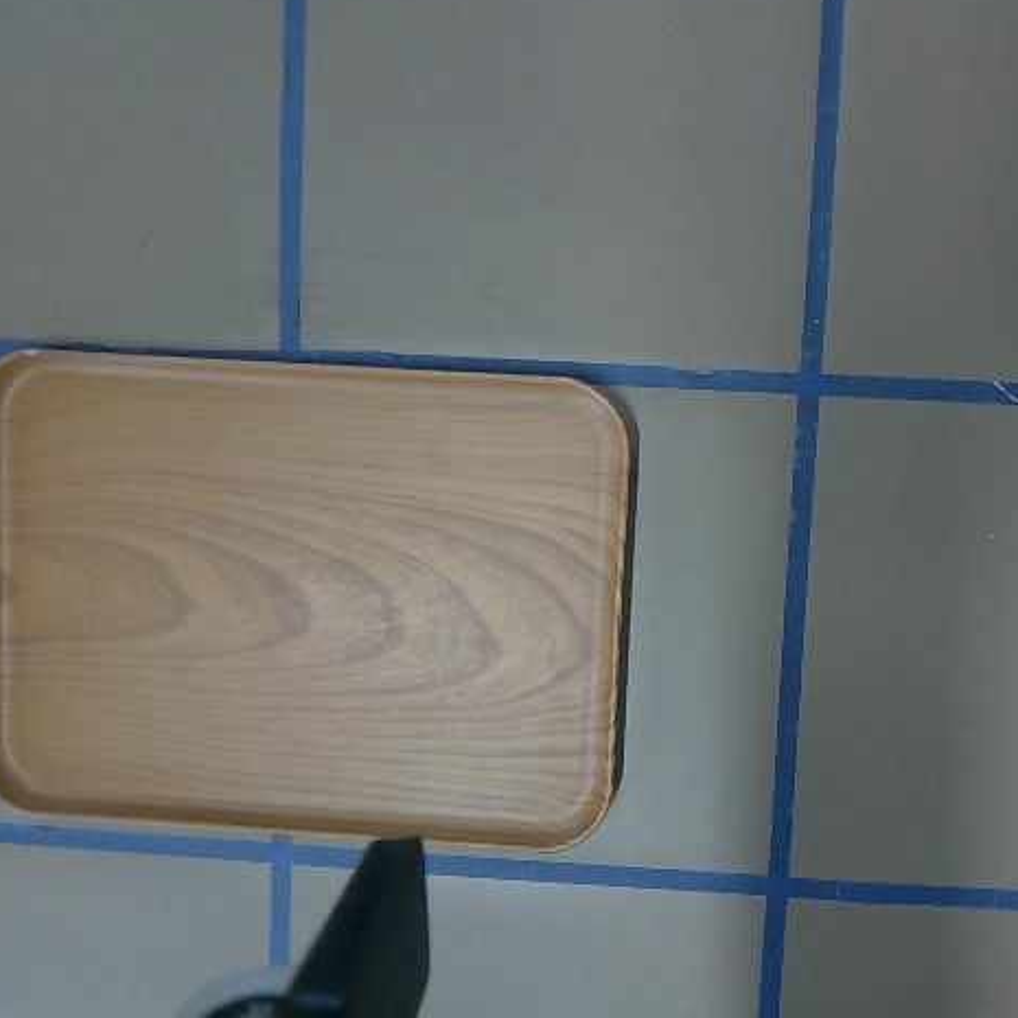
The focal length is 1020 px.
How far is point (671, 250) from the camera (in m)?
0.469
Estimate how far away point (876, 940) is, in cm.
49.2
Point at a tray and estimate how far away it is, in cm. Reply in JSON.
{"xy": [285, 596], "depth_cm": 48.8}
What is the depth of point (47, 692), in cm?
49.6
